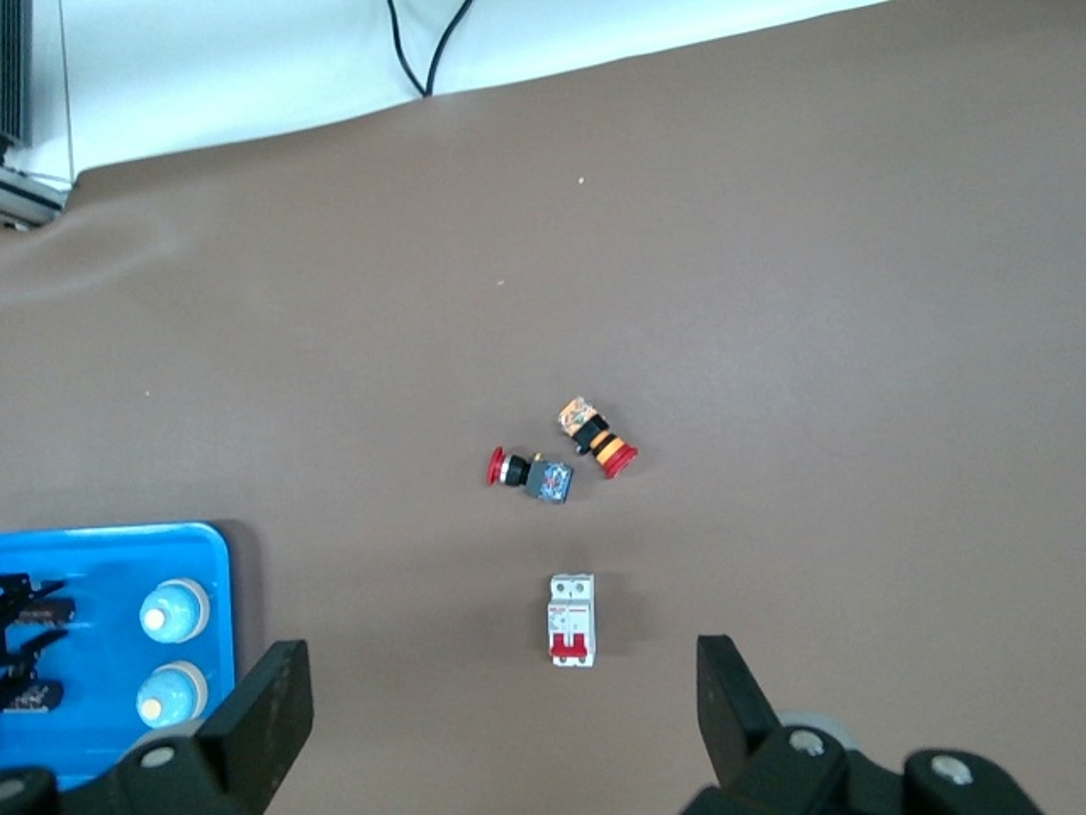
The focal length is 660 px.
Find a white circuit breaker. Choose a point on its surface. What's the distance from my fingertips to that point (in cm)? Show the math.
Where the fingertips would meet: pixel (503, 649), depth ~ 16.4 cm
White circuit breaker: pixel (570, 612), depth ~ 56.6 cm
Forward = object depth - fingertip depth = 56.6 - 16.4 = 40.2 cm
Right of the fingertips ~ 3.2 cm
Down from the fingertips ~ 11.5 cm
Total distance = sqrt(forward**2 + right**2 + down**2) = sqrt(40.2**2 + 3.2**2 + 11.5**2) = 41.9 cm
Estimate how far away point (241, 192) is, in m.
0.703
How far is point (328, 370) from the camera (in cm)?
67.8
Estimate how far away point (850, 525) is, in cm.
59.6
